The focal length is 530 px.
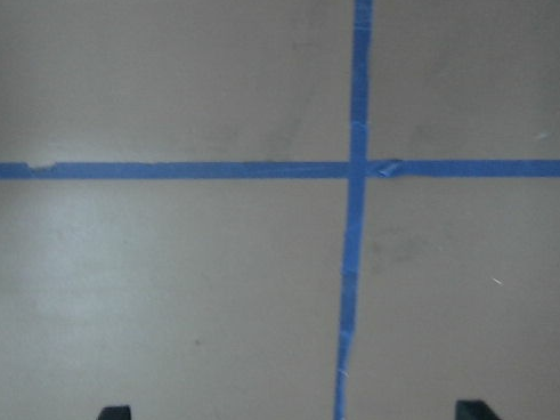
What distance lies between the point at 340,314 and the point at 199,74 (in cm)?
16.4

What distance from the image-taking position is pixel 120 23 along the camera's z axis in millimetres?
284

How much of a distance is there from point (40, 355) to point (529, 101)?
12.87 inches

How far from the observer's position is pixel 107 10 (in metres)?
0.283

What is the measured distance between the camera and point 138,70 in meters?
0.290

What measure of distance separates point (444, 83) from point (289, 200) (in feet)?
0.350

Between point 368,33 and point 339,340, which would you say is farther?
point 339,340

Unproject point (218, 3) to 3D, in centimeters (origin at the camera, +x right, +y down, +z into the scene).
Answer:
(-3.3, -11.0, 28.5)

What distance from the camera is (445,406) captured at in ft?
1.121

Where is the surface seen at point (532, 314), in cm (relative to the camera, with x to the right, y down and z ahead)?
(15.4, 6.4, 33.0)

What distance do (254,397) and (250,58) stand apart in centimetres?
20.8

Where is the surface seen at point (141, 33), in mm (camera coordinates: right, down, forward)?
(-75, -96, 286)

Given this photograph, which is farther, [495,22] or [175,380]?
[175,380]

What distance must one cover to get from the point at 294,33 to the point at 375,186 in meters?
0.096

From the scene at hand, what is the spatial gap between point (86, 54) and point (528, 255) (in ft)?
0.916

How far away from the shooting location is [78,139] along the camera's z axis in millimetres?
296

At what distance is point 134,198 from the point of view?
30.5 centimetres

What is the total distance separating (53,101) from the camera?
29.1 centimetres

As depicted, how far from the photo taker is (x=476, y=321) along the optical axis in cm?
32.9

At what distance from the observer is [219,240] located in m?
0.313

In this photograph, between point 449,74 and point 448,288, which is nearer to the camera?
point 449,74
